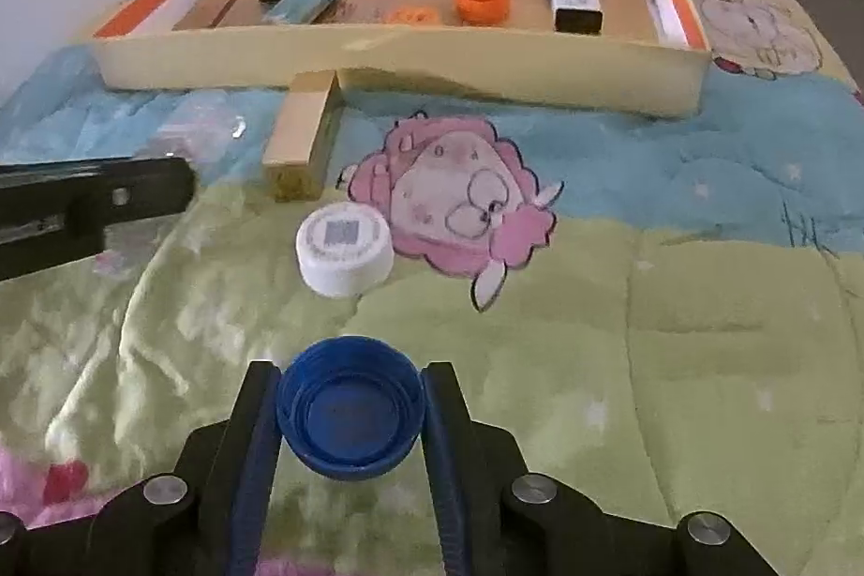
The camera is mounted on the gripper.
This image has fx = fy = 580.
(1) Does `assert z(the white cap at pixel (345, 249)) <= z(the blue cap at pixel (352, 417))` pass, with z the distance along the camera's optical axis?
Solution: No.
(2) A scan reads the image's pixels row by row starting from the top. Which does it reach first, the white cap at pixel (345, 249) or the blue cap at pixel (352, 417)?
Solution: The white cap.
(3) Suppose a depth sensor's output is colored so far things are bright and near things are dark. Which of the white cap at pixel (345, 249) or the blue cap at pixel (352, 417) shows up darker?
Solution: The blue cap.
